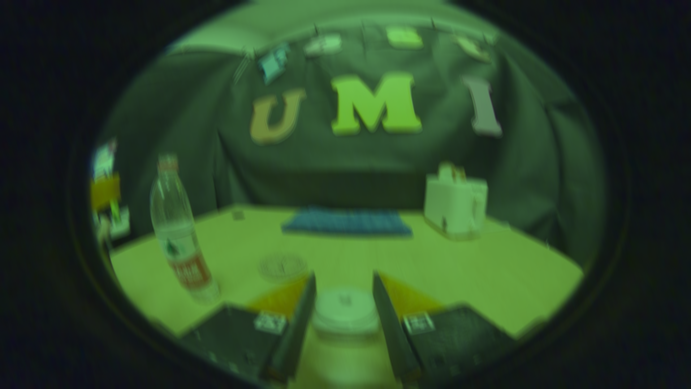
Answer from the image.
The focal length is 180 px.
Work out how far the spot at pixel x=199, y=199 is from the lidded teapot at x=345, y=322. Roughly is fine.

94 centimeters

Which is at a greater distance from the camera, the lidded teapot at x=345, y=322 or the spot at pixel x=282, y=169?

the spot at pixel x=282, y=169

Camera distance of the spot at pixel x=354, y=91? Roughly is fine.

61 centimeters

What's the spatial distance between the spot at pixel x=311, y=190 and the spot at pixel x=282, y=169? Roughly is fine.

17 centimeters

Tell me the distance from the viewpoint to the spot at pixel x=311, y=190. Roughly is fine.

70 centimeters

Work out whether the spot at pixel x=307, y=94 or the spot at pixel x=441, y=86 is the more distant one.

the spot at pixel x=307, y=94

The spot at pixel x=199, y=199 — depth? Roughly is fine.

65 centimeters

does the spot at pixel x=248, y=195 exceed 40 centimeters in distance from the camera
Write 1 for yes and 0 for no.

1

